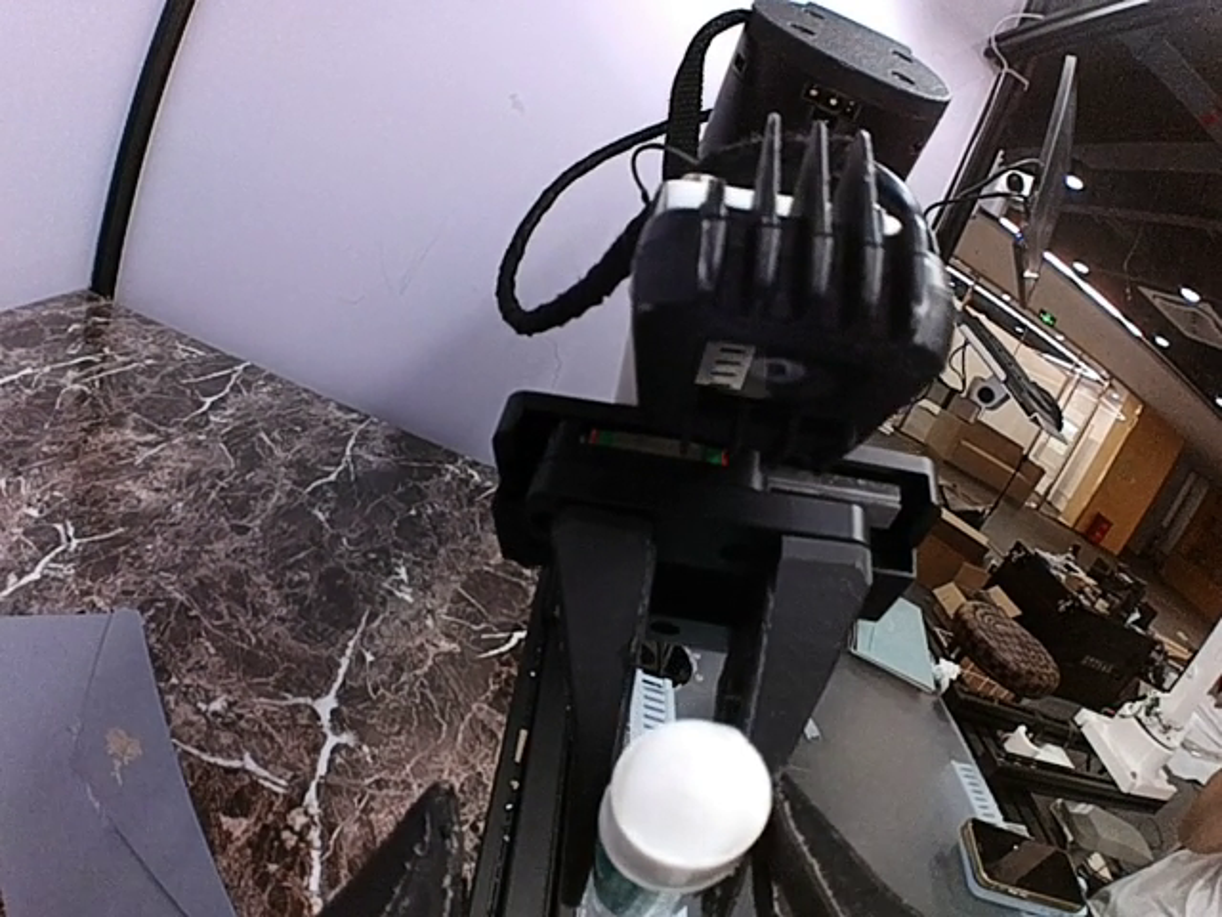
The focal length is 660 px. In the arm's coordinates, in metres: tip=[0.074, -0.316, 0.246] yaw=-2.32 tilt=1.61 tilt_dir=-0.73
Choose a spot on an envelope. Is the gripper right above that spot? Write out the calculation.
Envelope: at (100, 830)
Going straight down, the gripper lands at: (610, 809)
Gap right in the image ≈ -0.157 m
Gap up in the image ≈ 0.066 m (measured in the arm's xy plane; from this camera angle, the point appears below the landing spot)
Image right, in the arm's axes = (cos(yaw), sin(yaw)) = (cos(-2.32), sin(-2.32)) = (-0.681, -0.732)
Image up, in the arm's axes = (-sin(yaw), cos(yaw)) = (0.732, -0.681)
Move = gap right · image right + gap up · image up = -0.157 · (-0.681, -0.732) + 0.066 · (0.732, -0.681) = (0.155, 0.070) m
New position = tip + move = (0.074, -0.316) + (0.155, 0.070) = (0.229, -0.246) m
Distance to move = √(0.155² + 0.070²) = 0.170 m
Lined up (within 0.02 m)? 0.170 ≥ 0.02, so no
